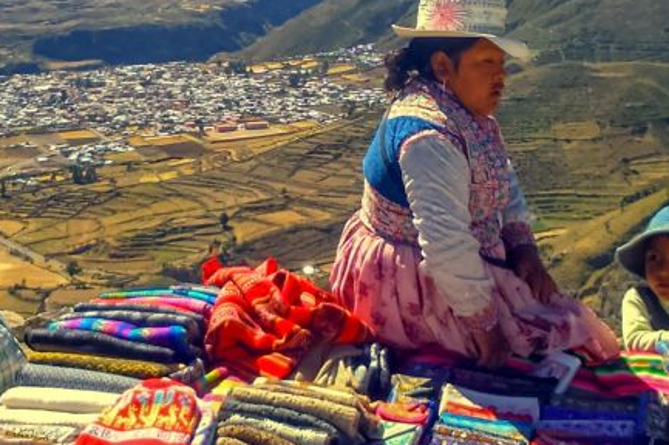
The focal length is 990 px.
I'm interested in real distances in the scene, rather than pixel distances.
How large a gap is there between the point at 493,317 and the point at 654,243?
3.61 feet

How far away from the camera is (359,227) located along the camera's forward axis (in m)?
5.30

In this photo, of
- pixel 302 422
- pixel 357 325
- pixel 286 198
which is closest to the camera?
pixel 302 422

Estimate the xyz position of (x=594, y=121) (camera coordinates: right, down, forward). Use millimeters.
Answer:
(20458, -8056, 78730)

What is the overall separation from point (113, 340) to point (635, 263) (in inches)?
110

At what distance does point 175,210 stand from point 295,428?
53596 millimetres

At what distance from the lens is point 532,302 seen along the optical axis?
5.07 metres

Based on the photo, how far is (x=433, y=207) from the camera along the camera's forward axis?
15.1 ft

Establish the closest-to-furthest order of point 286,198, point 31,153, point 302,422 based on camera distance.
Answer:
point 302,422, point 286,198, point 31,153

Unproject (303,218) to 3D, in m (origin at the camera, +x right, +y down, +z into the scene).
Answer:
(-1.77, -0.25, 56.07)

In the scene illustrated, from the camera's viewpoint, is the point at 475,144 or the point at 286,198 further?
the point at 286,198

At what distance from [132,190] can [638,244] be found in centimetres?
5779

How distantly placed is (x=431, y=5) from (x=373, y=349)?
1751 mm

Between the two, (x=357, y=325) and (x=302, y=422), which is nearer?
(x=302, y=422)

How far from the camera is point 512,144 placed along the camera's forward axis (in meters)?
75.4

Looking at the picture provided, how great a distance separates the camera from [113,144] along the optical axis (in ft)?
250

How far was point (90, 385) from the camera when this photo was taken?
4.70 metres

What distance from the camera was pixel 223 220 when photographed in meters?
55.4

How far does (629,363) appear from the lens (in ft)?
16.3

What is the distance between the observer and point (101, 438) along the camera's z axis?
4.13 metres

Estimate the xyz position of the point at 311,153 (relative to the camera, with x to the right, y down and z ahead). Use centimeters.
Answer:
(-171, -503, 7182)

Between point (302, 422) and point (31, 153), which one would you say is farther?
point (31, 153)

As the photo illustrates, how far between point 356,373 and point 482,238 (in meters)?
0.94
